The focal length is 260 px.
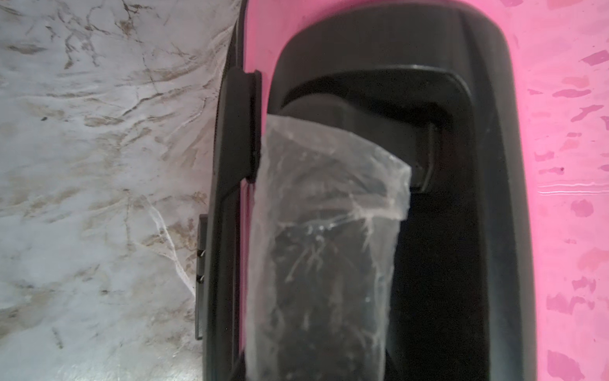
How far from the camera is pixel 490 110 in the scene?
0.072 metres

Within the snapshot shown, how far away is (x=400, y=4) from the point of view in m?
0.072

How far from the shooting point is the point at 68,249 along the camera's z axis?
227mm

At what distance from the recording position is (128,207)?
0.797 feet

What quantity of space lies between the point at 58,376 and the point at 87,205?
128 mm

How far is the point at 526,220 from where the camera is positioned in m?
0.075

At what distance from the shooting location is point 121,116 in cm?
24.3

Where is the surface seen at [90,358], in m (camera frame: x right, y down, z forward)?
(-0.177, 0.130, 0.231)

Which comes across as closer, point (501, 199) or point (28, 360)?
point (501, 199)

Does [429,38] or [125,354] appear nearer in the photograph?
[429,38]

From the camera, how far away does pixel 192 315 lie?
26.2 cm

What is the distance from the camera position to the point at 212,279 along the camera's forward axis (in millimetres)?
124

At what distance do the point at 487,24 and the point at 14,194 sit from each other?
0.315 metres

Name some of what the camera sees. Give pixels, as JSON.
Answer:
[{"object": "black handle", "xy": [237, 138]}]

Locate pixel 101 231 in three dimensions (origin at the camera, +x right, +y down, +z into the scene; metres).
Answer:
(-0.172, 0.032, 0.235)

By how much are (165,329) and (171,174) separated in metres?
0.135

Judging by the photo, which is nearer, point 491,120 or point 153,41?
point 491,120

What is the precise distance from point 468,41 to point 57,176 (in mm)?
292
